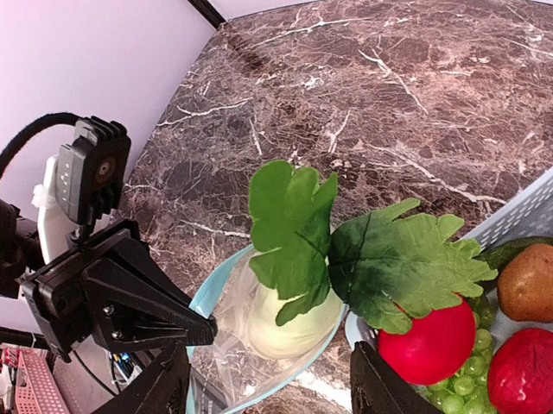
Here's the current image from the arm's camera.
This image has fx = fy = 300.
<question>How far away does pixel 212,252 sit from the point where this was shot? Say it as you would aloud.</question>
<answer>forty-two centimetres</answer>
<question>Could you check which is nearer to the camera, pixel 229,236 or pixel 428,125?</question>
<answer>pixel 428,125</answer>
<question>does the camera sit more than 20 centimetres from pixel 63,304</question>
<answer>no</answer>
